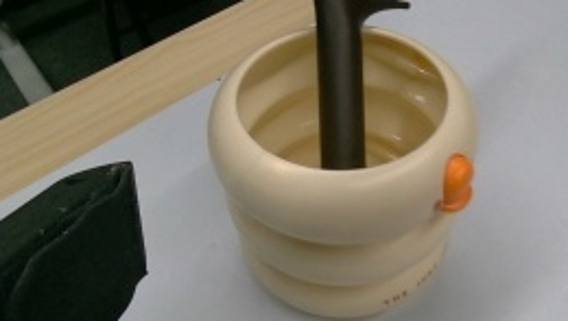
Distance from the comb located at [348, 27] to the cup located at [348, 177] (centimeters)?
My estimate is 6.7 cm.
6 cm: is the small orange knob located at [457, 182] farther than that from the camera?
Yes.
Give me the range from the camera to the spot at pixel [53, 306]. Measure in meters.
Its depth is about 0.071 m.
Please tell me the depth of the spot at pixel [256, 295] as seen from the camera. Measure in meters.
I'd say 0.229 m.
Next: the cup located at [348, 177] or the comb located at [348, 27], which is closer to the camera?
Going with the cup.
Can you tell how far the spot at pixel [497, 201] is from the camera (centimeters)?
24.9 cm, roughly.
